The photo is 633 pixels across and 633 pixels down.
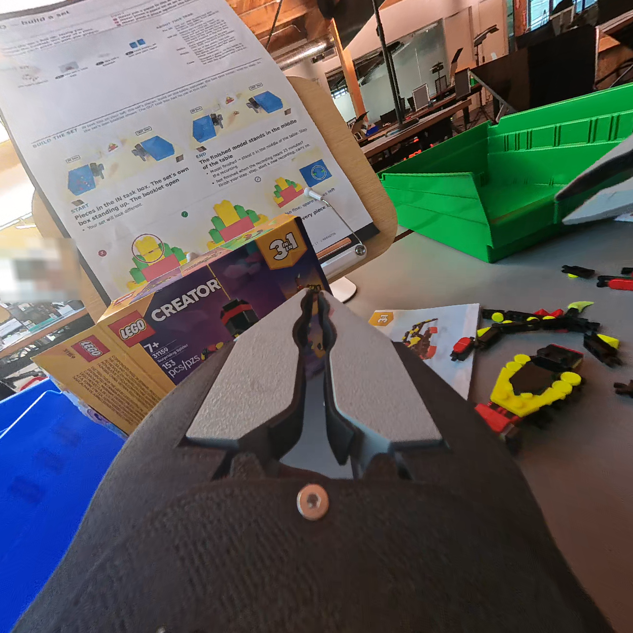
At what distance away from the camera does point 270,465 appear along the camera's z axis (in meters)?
0.192

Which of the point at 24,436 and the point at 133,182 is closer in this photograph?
the point at 24,436

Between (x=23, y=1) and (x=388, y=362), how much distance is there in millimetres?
3605

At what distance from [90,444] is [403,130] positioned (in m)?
2.279

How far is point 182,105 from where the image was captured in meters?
0.291

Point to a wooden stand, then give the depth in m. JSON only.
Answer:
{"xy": [380, 191], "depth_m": 0.318}

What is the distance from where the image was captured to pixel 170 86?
0.969 ft

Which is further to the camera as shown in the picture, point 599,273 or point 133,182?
point 133,182

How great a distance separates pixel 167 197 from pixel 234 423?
0.950 ft

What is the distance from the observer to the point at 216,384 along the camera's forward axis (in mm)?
79

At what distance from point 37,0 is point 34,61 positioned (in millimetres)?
3278

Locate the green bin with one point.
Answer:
[479,192]

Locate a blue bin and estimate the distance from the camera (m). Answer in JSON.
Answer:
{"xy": [41, 479], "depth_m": 0.192}

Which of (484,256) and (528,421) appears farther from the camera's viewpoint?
(484,256)

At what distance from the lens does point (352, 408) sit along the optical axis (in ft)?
0.235

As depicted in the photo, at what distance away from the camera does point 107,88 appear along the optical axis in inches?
11.40

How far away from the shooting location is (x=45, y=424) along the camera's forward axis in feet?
0.687

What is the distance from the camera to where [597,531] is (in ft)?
0.363

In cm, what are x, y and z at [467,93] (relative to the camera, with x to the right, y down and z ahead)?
(209.8, -309.9, 368.5)

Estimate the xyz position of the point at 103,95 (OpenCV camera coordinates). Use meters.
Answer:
(-0.230, -0.239, 0.287)
